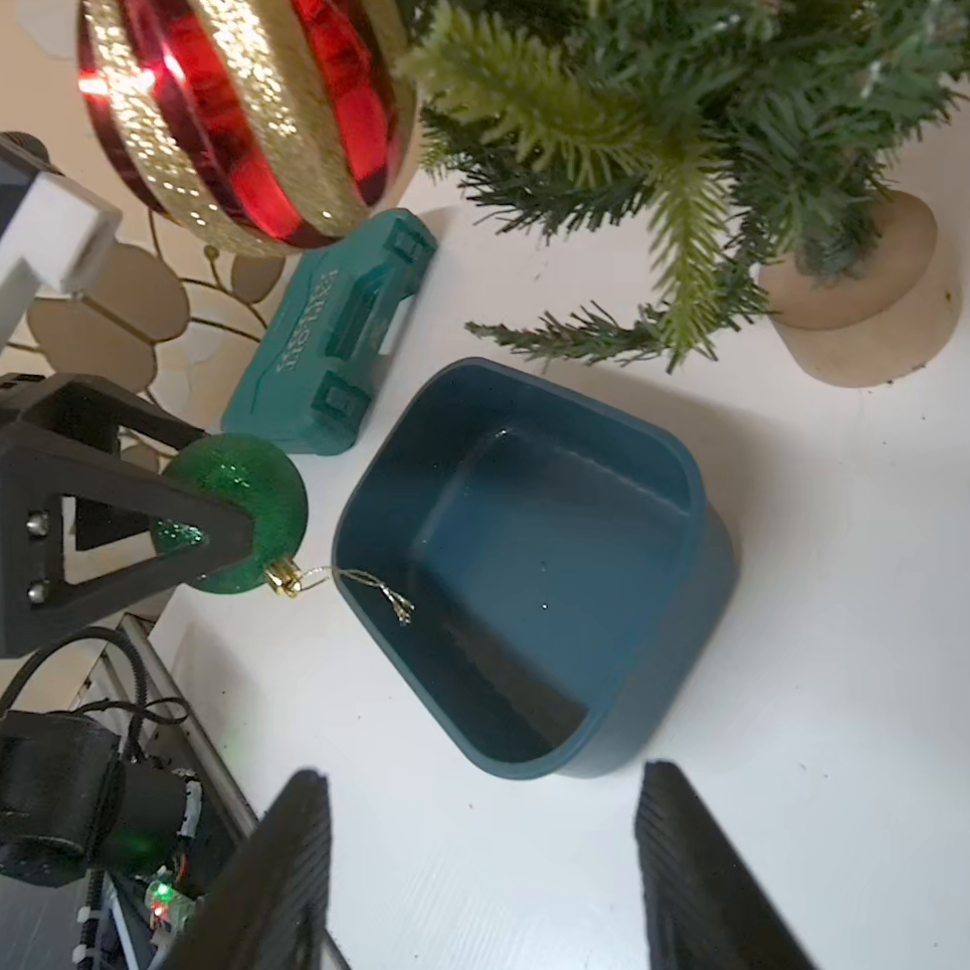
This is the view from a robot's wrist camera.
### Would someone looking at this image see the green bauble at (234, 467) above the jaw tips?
yes

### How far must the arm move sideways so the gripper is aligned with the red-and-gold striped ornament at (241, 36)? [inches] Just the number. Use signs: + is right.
-1.8

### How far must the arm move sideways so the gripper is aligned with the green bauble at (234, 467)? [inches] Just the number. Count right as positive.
-3.6

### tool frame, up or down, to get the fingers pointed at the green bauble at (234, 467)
down

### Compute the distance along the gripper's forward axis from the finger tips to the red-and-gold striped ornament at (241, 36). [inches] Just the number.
3.7

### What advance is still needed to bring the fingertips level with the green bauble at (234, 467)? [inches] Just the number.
6.7

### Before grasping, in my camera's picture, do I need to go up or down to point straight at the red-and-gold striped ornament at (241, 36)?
up

